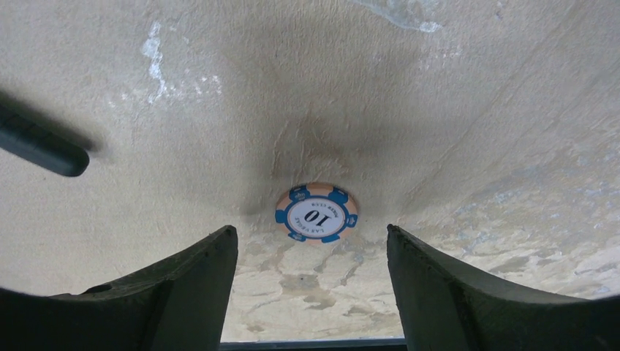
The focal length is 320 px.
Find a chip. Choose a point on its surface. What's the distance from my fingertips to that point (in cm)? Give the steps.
Where the fingertips would meet: at (311, 236), depth: about 14.8 cm
Chip: at (317, 208), depth: about 15.0 cm
Forward = object depth - fingertip depth = 15.0 - 14.8 = 0.2 cm
Right of the fingertips: about 0.3 cm
Down from the fingertips: about -1.3 cm
Straight-line distance = sqrt(forward^2 + right^2 + down^2) = sqrt(0.2^2 + 0.3^2 + (-1.3)^2) = 1.3 cm
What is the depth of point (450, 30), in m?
0.10
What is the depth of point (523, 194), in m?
0.15
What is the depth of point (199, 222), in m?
0.16
